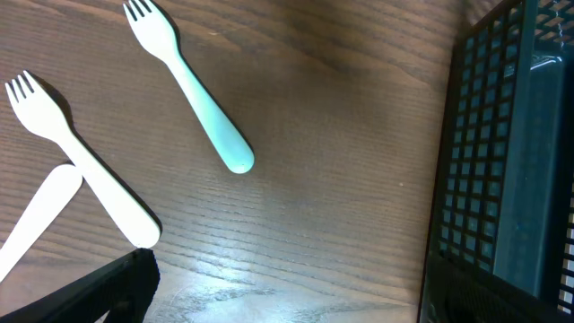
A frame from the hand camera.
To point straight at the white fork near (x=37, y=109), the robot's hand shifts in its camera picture up.
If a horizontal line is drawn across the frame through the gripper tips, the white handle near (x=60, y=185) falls above it.
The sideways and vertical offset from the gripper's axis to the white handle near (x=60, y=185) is 16.9 cm to the left and 3.8 cm down.
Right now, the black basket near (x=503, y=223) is 13.8 cm from the gripper tips.
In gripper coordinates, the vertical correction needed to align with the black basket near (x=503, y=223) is 3.0 cm down.
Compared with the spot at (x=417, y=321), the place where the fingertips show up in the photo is higher.
